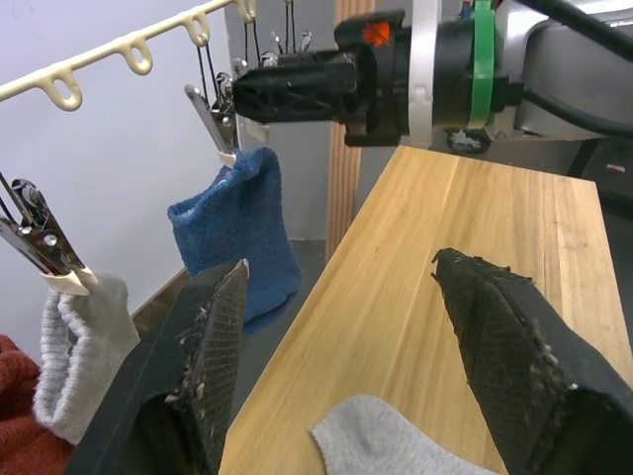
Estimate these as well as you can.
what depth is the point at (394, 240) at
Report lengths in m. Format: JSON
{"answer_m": 0.453}
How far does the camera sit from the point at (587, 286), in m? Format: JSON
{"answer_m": 0.392}
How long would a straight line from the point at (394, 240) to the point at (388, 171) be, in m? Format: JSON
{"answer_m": 0.159}
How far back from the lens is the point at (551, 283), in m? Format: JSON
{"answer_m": 0.394}
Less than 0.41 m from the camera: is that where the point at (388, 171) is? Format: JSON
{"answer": false}
